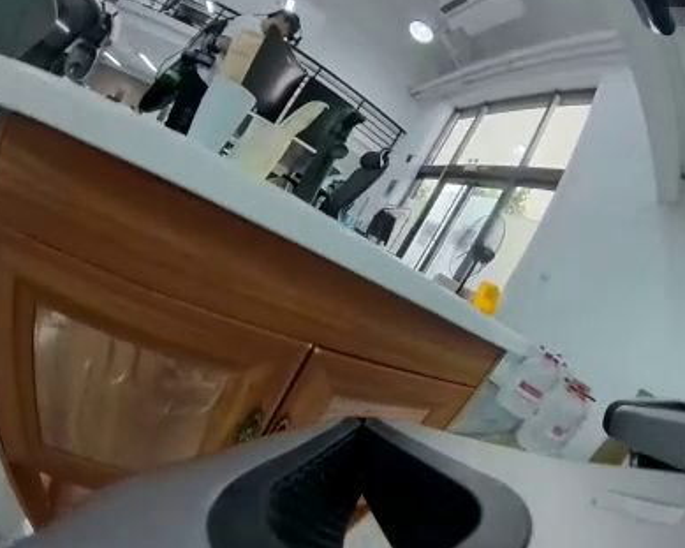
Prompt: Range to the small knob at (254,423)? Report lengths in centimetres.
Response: 22.0 centimetres.

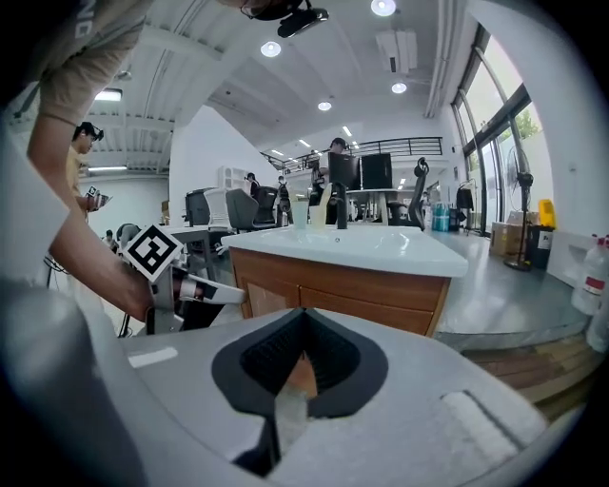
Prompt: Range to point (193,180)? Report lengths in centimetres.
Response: 231.1 centimetres.

